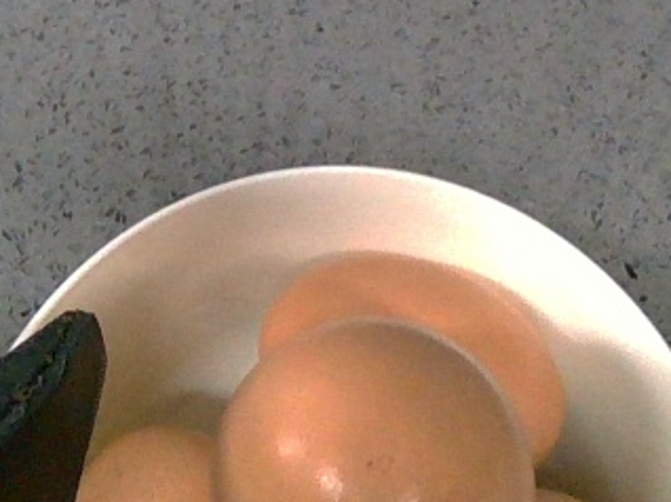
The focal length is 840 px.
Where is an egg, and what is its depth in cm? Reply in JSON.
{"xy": [374, 484], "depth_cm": 9.2}
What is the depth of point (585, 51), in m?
0.25
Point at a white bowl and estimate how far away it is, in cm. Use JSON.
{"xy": [182, 287], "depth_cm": 15.0}
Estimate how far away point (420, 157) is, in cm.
21.6
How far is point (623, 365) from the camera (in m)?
0.14
